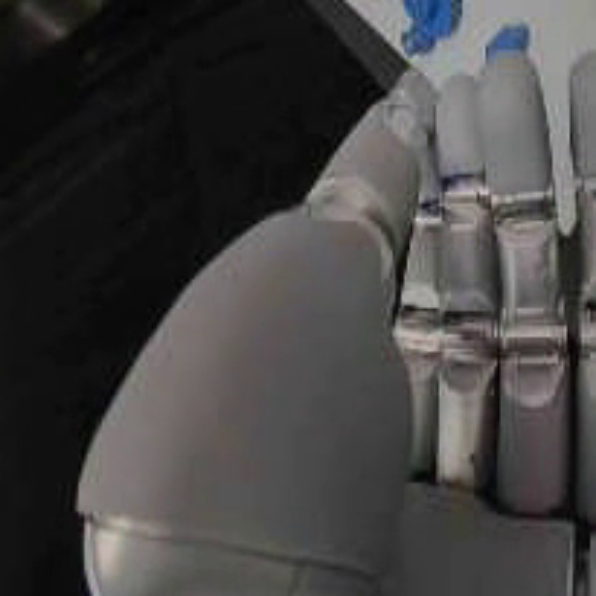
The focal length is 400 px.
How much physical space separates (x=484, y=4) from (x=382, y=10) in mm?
145

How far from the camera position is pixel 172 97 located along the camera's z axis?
3.842ft

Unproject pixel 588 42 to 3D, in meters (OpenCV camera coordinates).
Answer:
(0.126, -0.090, 0.126)

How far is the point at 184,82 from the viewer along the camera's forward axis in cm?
117.7

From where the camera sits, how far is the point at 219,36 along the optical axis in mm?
1212

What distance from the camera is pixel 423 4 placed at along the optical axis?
212mm

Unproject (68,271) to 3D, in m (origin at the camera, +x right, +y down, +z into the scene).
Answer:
(-0.649, -0.047, 1.025)

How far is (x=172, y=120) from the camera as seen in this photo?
113.3 cm

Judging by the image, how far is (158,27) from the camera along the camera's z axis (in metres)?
1.30

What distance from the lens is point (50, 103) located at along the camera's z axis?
4.302 ft

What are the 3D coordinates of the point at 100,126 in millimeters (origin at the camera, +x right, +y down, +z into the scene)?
(-679, -442, 1205)

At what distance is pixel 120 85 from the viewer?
49.16 inches

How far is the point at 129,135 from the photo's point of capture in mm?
1161
